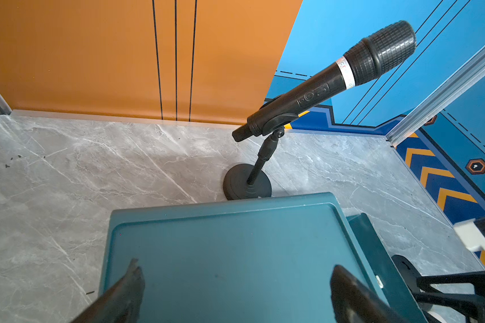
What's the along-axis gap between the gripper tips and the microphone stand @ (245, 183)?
0.310 m more.

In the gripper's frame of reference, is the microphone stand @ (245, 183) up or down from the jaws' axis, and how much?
You'd move 0.137 m down.

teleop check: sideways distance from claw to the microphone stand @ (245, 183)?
Close to 0.015 m right.

